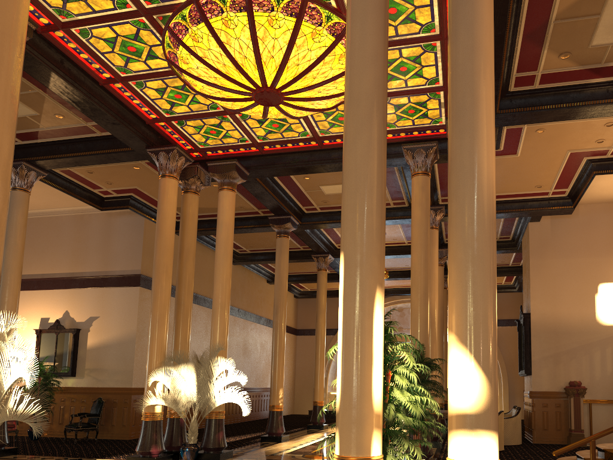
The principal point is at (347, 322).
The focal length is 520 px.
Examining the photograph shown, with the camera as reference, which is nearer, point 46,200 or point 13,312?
point 13,312

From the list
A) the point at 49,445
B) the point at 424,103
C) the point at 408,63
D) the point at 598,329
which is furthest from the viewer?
the point at 598,329

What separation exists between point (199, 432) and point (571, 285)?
11.3 meters

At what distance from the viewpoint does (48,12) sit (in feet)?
22.0

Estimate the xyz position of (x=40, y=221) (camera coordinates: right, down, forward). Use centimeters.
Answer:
(-879, -289, 1483)

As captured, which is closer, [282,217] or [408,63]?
[408,63]

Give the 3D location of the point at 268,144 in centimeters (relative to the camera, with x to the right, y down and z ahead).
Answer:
(-161, -353, 1027)

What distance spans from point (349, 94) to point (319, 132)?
6.07 meters

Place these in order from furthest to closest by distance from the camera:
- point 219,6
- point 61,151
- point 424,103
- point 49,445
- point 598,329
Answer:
1. point 598,329
2. point 49,445
3. point 61,151
4. point 424,103
5. point 219,6

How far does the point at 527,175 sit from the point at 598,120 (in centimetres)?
248

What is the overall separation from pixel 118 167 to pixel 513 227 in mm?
10883

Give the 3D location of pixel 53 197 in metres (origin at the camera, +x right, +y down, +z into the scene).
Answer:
(-7.84, -3.32, 13.80)

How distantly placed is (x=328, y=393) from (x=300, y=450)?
14.7 m

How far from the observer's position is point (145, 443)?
9262 millimetres

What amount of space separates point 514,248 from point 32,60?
1393 cm

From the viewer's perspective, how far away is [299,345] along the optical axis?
26.9 meters

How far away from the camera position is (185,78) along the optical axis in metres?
7.79

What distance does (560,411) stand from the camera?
13415mm

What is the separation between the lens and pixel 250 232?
603 inches

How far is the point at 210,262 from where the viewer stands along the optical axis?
1777 centimetres

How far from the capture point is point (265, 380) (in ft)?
74.5

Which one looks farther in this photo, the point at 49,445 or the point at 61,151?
the point at 49,445

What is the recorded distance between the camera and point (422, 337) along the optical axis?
931 centimetres
